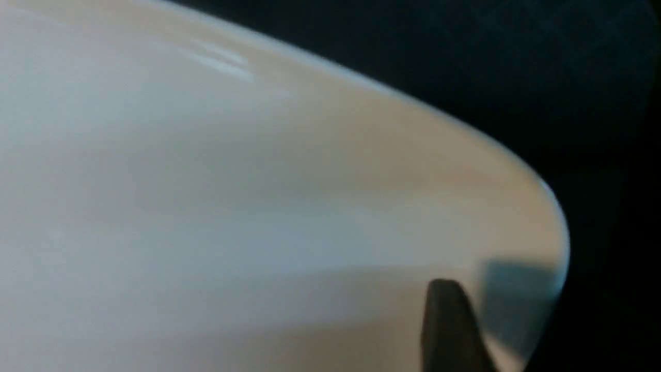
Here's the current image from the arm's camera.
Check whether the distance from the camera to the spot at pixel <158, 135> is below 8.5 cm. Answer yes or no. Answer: No.
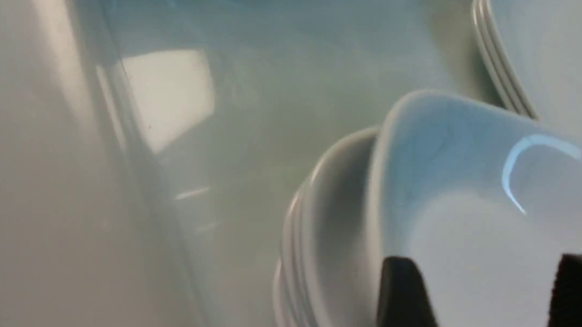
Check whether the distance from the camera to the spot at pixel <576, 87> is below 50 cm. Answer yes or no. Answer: Yes.
